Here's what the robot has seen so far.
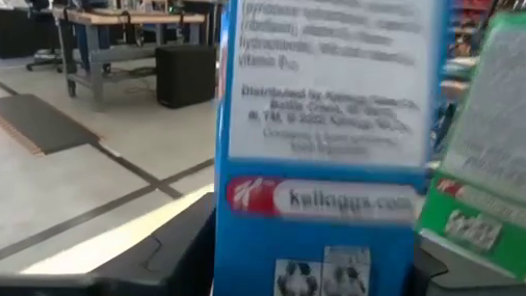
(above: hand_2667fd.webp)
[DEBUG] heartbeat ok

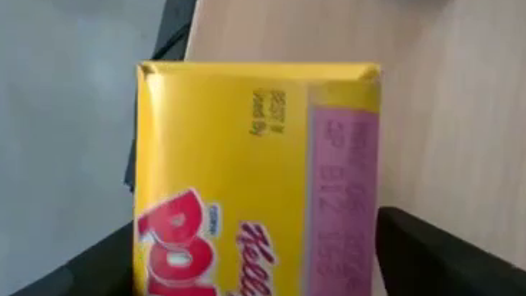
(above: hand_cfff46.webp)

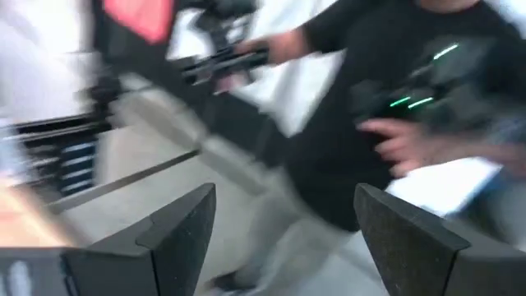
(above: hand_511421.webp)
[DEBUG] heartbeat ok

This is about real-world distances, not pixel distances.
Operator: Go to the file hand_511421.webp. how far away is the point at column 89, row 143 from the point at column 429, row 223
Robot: 0.812 m
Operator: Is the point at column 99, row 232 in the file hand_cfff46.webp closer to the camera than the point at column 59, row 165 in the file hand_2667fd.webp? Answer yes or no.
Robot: yes
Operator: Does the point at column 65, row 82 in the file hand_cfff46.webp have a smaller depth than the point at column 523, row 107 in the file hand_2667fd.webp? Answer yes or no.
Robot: no
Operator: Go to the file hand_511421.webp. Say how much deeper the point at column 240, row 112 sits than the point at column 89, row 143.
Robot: 1.520 m
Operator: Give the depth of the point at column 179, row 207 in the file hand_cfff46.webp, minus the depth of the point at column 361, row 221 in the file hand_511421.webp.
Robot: -0.033 m
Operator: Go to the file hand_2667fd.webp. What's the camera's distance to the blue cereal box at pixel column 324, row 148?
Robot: 0.063 m
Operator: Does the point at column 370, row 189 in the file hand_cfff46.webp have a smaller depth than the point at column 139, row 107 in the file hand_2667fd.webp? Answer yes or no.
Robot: yes
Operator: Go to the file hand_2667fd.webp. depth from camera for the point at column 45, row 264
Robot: 0.151 m
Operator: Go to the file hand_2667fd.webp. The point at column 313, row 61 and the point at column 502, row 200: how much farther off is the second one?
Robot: 0.065 m
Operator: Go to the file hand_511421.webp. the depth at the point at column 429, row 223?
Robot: 0.071 m
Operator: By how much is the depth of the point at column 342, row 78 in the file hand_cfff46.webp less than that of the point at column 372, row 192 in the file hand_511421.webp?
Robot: 0.026 m
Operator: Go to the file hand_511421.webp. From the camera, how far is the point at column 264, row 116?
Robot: 2.066 m
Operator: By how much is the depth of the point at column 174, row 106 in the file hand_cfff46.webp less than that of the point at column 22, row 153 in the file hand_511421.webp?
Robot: 0.502 m
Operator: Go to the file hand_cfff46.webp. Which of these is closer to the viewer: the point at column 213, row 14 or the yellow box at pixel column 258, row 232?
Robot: the yellow box at pixel column 258, row 232
